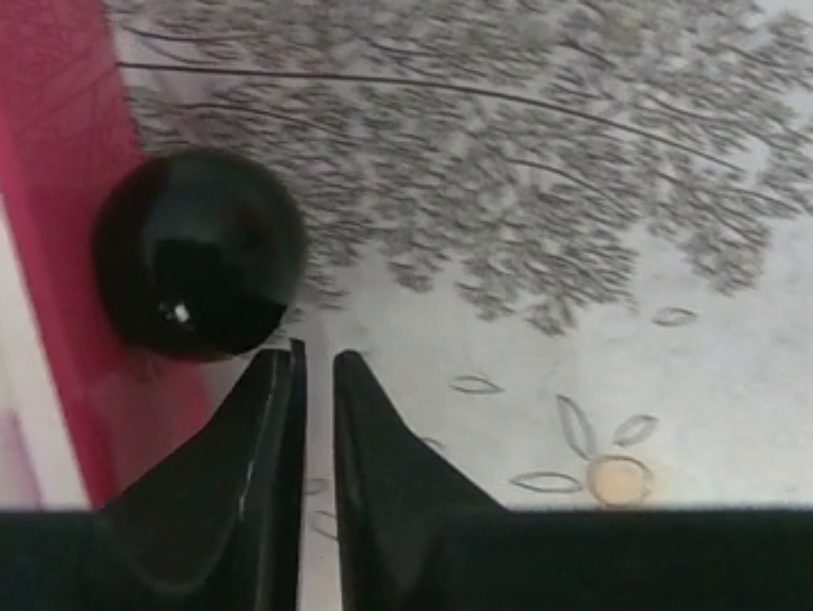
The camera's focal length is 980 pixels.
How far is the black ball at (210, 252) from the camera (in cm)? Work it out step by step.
Actual size: about 2.8 cm
Opposite edges: (95, 272), (304, 237)
Size in pixels = sqrt((304 - 95)^2 + (272 - 237)^2) = 212 px
Distance from the camera = focal length * actual size / size in pixels = 980 * 2.8 / 212 = 12.9 cm
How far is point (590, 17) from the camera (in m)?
0.147
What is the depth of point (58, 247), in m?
0.118
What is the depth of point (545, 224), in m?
0.154
